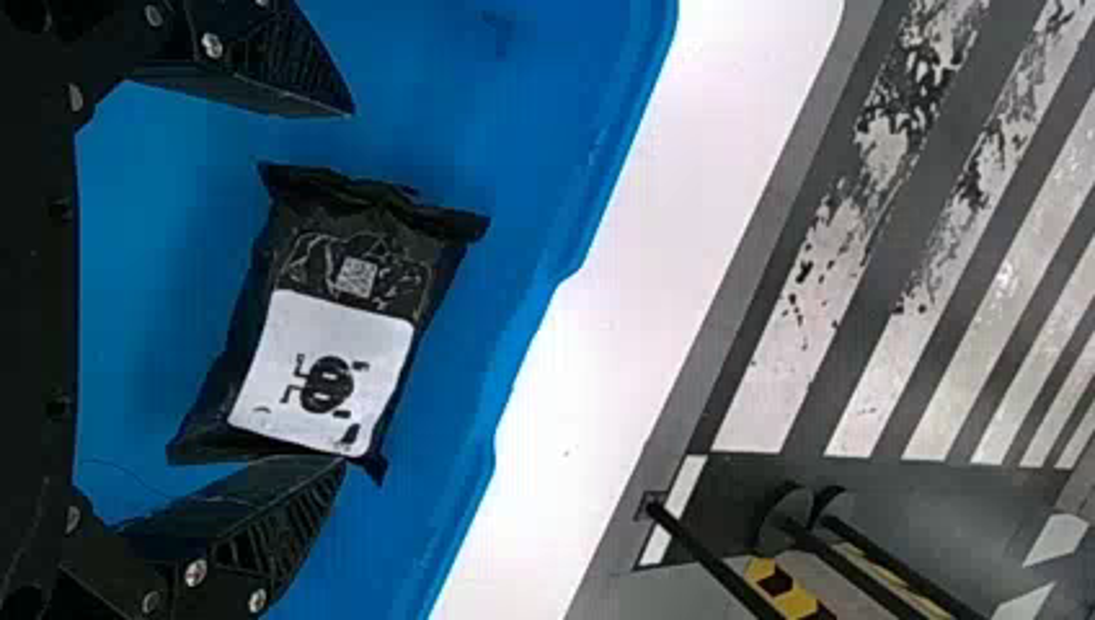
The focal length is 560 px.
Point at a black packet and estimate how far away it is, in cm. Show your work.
Pixel: (360, 251)
Edges: (235, 308), (412, 366)
Size in the image = √((412 − 235)² + (366 − 308)²) = 186 px
Actual size ≈ 7.1 cm
Distance from the camera = focal length × actual size / size in the image = 560 × 7.1 / 186 = 21.4 cm
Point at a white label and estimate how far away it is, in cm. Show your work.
Pixel: (331, 352)
Edges: (302, 443), (341, 307)
Size in the image = √((341 − 302)² + (443 − 307)²) = 141 px
Actual size ≈ 5.8 cm
Distance from the camera = focal length × actual size / size in the image = 560 × 5.8 / 141 = 23.0 cm
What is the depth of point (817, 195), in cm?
163.5
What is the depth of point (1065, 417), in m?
3.902
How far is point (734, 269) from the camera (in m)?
1.558
